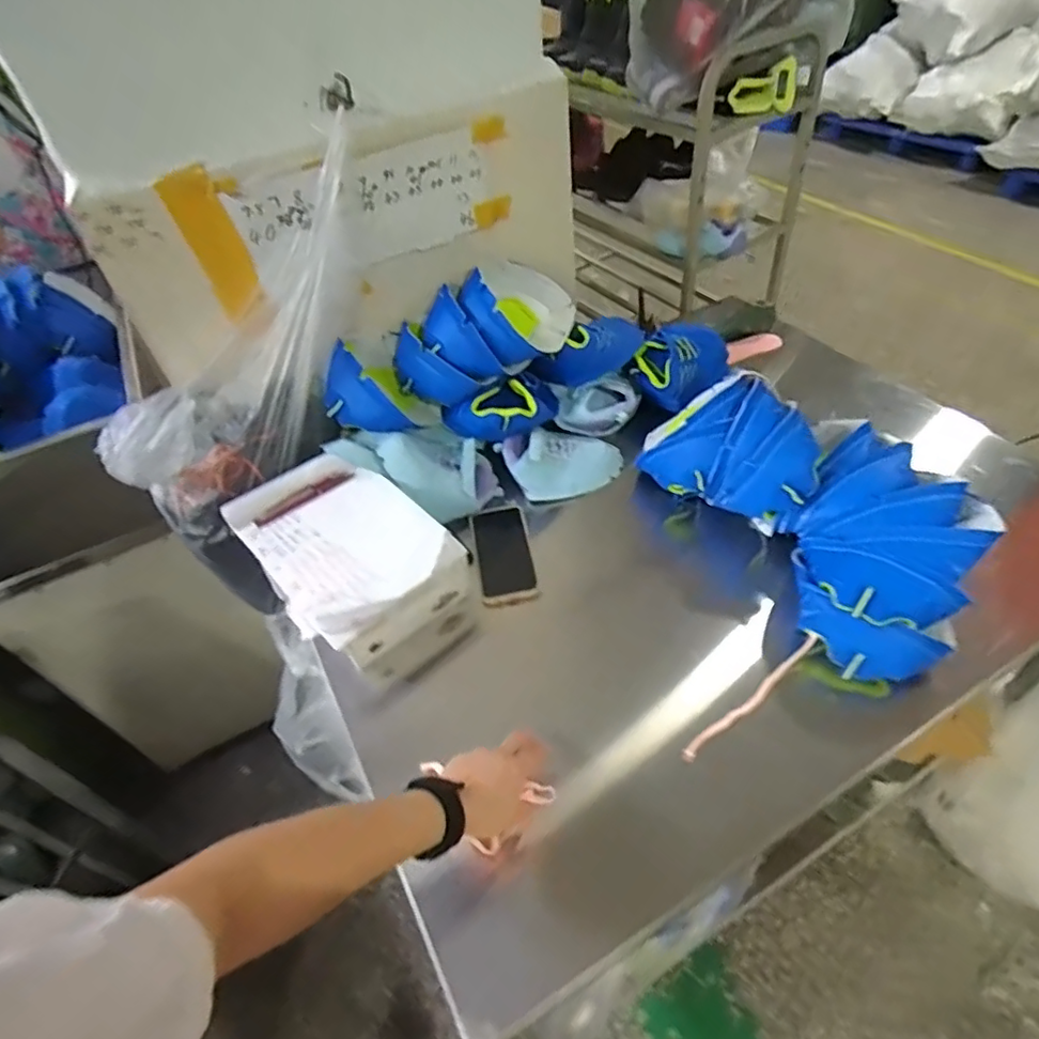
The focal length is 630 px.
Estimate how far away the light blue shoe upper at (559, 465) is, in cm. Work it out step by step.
Endpoints: (514, 481), (616, 446)
Physical size ≈ 16.2 cm
Apparent size = √((616 - 514)² + (481 - 446)²) = 108 px
Distance = focal length × physical size / apparent size = 630 × 16.2 / 108 = 94.5 cm
